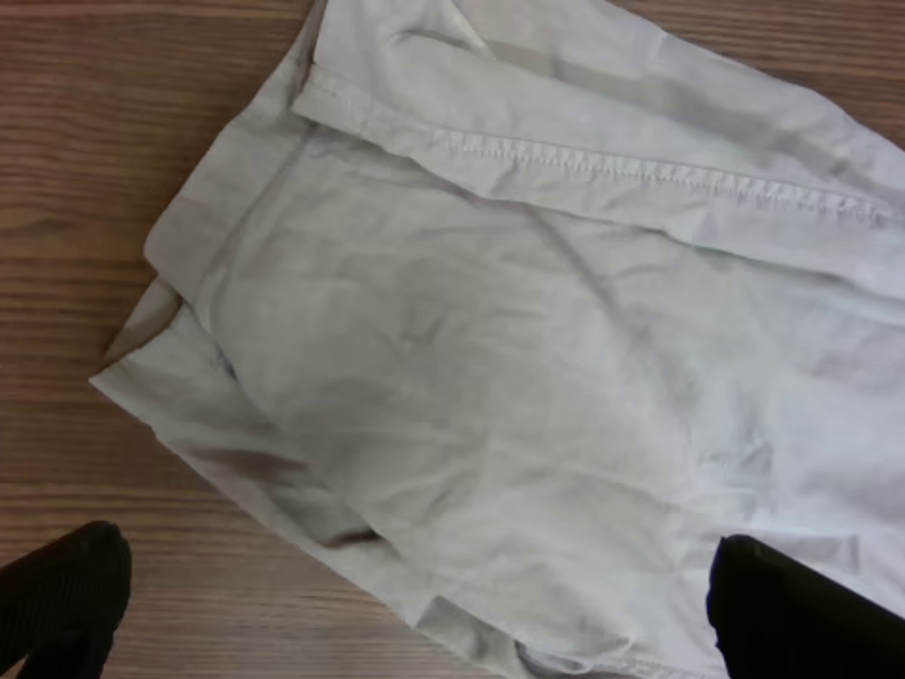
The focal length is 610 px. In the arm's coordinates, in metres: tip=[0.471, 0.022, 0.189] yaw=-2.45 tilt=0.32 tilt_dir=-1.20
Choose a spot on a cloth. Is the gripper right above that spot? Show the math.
Cloth: pixel (594, 327)
Spot straight below the gripper: (378, 349)
Error right in the image: about 0.103 m
Error up in the image: about 0.010 m
Image right, in the arm's axes = (cos(yaw), sin(yaw)) = (cos(-2.45), sin(-2.45)) = (-0.770, -0.638)
Image up, in the arm's axes = (-sin(yaw), cos(yaw)) = (0.638, -0.770)
Move = error right * image right + error up * image up = 0.103 * (-0.770, -0.638) + 0.010 * (0.638, -0.770) = (-0.073, -0.073) m
Goal = tip + move = (0.471, 0.022) + (-0.073, -0.073) = (0.398, -0.051) m
Distance to move = sqrt((-0.073)^2 + (-0.073)^2) = 0.103 m
Lined up (within 0.02 m)? 0.103 >= 0.02, so no
